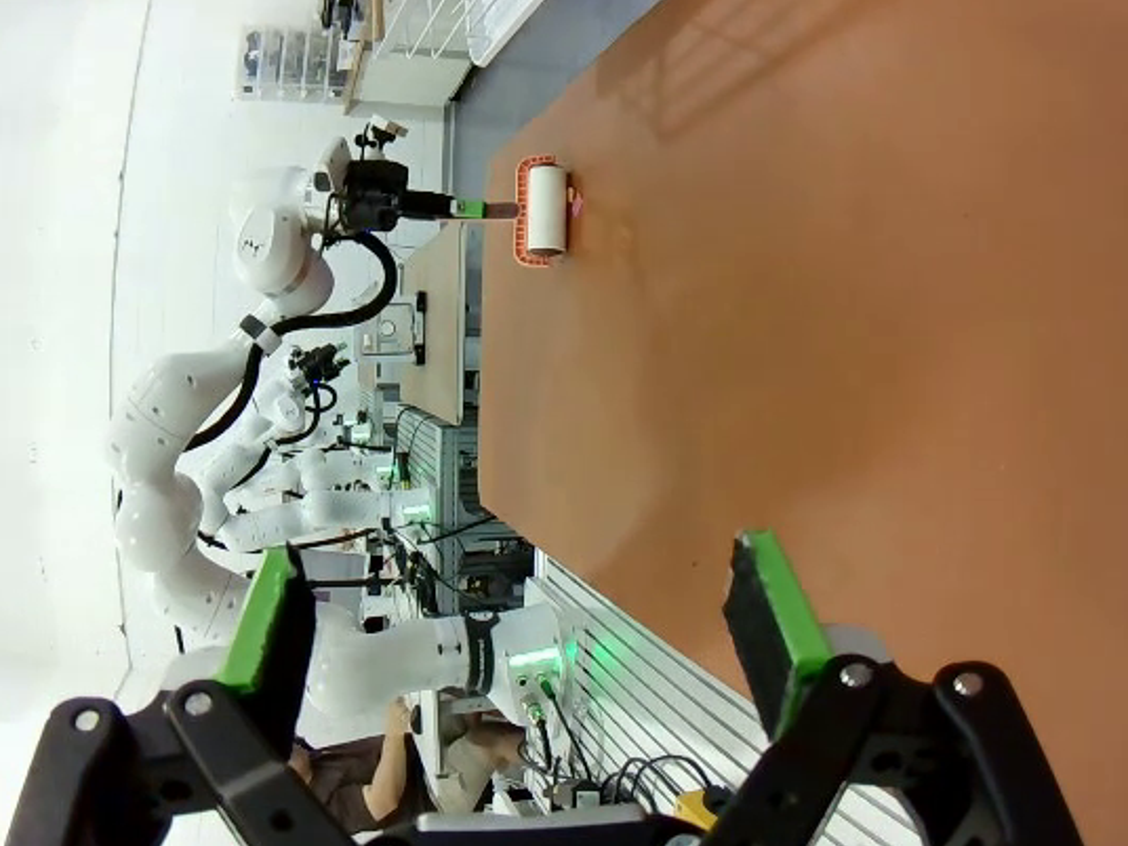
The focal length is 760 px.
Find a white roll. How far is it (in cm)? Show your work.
Position in the image: (544, 179)
Edges: (547, 165), (547, 255)
Apparent size = 255 - 165 = 90 px
True size ≈ 11.2 cm
Distance from the camera = focal length · true size / apparent size = 760 · 11.2 / 90 = 94.6 cm
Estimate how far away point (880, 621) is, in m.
0.412
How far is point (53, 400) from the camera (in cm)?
282.2
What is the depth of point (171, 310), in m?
3.011
